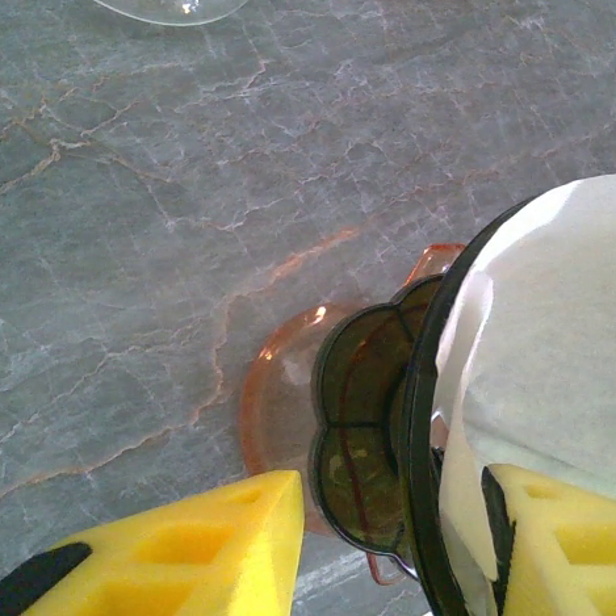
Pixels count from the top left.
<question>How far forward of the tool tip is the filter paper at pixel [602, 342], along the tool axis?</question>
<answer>Around 3.6 centimeters</answer>
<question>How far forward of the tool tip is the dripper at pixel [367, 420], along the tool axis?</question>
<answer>Around 5.4 centimeters</answer>
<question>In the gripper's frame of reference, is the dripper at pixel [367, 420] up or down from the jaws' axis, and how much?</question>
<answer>Down: 2.7 centimeters</answer>
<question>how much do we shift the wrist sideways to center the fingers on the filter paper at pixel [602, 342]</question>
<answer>Right: 4.9 centimeters</answer>
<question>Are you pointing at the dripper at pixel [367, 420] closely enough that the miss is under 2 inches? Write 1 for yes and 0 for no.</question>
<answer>1</answer>
